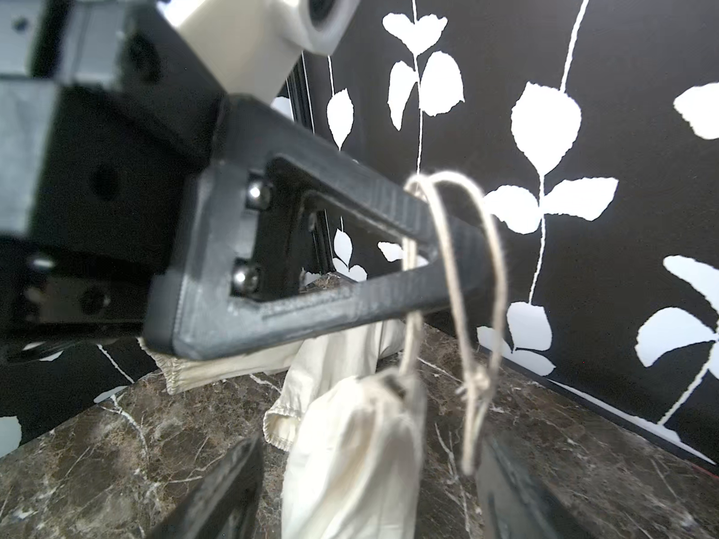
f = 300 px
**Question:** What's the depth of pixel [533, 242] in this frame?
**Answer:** about 45.2 centimeters

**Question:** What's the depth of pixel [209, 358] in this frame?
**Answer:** about 7.7 centimeters

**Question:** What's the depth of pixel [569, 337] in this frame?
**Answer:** about 46.7 centimeters

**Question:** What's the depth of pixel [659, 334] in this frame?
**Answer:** about 38.0 centimeters

